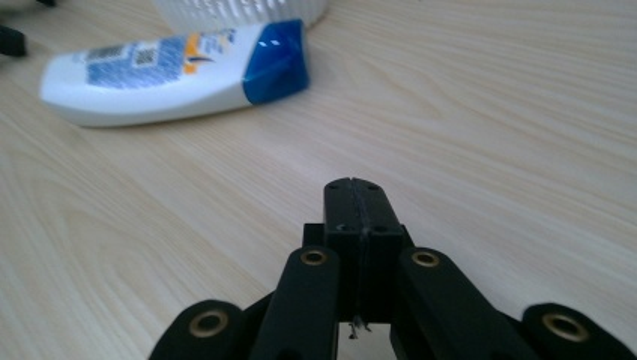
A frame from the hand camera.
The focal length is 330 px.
How long is the bottle in actual size? A rough figure will do. Use a full sentence. Answer: In the real world, the longest dimension of the bottle is about 7 inches.
Not the length, the width: how wide is the bottle? A rough figure will do. Use a full sentence. Answer: The bottle is approximately 2 inches in width.
the depth at the bottle? A rough figure will do. Use a full sentence. Answer: In this image, the depth of the bottle is roughly 8 inches.
